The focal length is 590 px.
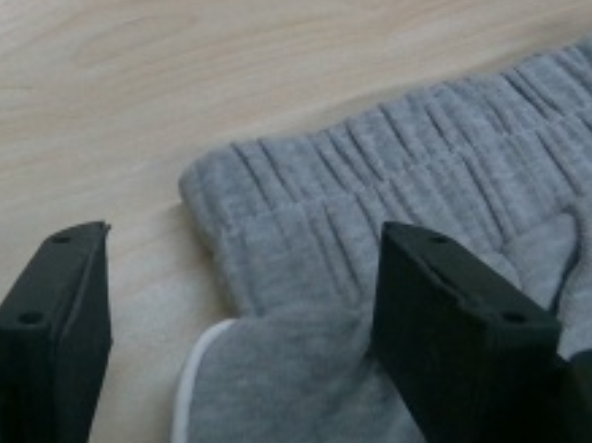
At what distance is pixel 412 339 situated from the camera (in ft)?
0.295

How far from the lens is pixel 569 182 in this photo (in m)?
0.159

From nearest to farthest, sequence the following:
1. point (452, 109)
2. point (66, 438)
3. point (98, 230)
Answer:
point (66, 438) → point (98, 230) → point (452, 109)

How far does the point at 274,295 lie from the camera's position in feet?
0.371

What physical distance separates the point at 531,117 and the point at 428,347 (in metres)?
0.108

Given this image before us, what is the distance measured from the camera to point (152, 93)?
5.95 inches

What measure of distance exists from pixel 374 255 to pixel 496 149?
2.10 inches

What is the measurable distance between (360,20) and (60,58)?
90 millimetres

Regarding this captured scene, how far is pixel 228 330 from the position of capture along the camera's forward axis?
100 millimetres

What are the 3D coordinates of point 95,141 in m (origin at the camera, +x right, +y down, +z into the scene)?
(-0.050, -0.020, 0.141)

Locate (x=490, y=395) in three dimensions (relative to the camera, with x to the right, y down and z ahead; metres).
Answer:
(0.023, 0.021, 0.074)

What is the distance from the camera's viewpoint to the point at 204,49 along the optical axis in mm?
162

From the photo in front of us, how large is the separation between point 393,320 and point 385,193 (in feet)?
0.158

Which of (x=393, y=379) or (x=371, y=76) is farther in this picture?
(x=371, y=76)

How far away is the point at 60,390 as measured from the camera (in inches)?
2.69

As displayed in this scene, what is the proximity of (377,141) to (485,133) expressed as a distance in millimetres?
30

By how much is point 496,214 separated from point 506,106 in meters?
0.043

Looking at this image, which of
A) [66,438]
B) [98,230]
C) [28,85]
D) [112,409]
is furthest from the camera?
[28,85]

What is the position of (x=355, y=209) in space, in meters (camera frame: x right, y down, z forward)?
(0.012, -0.003, 0.131)

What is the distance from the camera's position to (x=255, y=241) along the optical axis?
118 mm

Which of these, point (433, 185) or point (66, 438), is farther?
point (433, 185)

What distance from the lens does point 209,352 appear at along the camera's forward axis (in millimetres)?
97

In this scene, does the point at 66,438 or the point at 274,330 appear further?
the point at 274,330
